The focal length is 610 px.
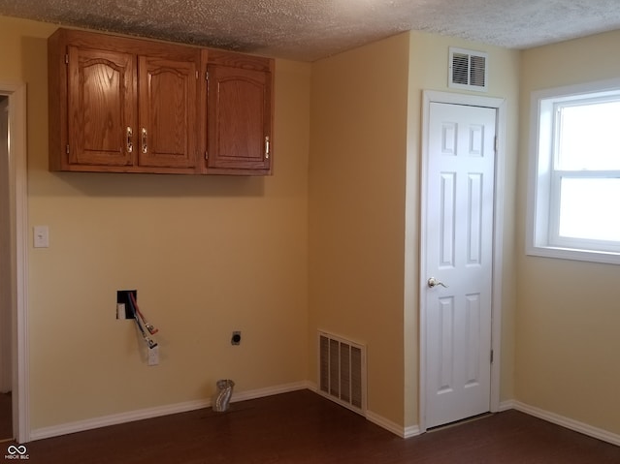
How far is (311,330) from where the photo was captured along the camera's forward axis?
4.43 meters

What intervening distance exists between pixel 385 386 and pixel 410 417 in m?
0.23

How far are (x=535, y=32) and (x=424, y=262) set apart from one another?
4.75ft

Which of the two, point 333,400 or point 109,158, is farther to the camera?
point 333,400

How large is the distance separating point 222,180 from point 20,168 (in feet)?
4.01

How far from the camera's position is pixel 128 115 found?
3.36m

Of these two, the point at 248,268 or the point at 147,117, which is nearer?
the point at 147,117

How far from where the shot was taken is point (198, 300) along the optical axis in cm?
400

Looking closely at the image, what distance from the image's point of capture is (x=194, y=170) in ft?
11.8

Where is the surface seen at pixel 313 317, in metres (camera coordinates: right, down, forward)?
(0.03, 0.62, 4.40)

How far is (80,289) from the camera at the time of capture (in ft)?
11.8

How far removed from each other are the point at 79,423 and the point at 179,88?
2.06 metres

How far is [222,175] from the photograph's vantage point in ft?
13.1

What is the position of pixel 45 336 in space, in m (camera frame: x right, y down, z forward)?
(-1.52, 0.60, 3.50)

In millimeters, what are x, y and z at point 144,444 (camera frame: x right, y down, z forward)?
(-938, 1202, 3453)

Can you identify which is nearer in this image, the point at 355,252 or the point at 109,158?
the point at 109,158

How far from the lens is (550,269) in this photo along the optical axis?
3816 millimetres

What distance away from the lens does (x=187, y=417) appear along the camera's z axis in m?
3.85

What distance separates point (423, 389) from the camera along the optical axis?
363cm

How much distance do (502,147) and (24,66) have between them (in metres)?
2.86

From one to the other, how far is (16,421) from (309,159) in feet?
8.12
